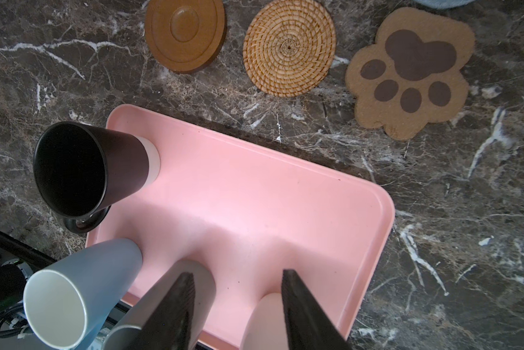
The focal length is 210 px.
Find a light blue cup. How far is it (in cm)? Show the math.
Position in the image: (56, 295)
Opposite edges: (68, 256), (102, 322)
Apparent span = √((102 − 68)² + (322 − 256)²) = 74 px
Real span ≈ 7.9 cm
Depth = focal length × real span / apparent span = 210 × 7.9 / 74 = 22.4 cm
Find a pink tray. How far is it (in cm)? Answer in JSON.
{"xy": [239, 207], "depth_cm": 27.2}
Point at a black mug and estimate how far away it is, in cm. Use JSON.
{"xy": [109, 176], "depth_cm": 19.1}
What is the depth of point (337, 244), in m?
0.250
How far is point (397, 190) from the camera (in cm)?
23.5
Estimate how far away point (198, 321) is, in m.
0.230
